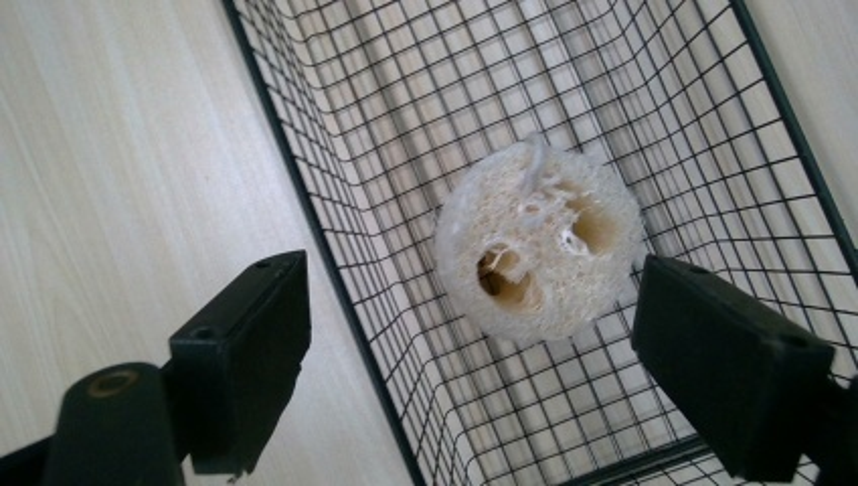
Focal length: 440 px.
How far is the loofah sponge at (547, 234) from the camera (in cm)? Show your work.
True size ~ 6.0 cm
Edges: (448, 294), (625, 188)
Size in the image = sqrt((625 - 448)**2 + (294 - 188)**2) = 206 px
Distance from the camera = focal length * true size / size in the image = 440 * 6.0 / 206 = 12.8 cm
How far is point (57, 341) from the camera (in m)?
0.235
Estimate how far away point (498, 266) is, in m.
0.135
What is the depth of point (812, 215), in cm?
19.9
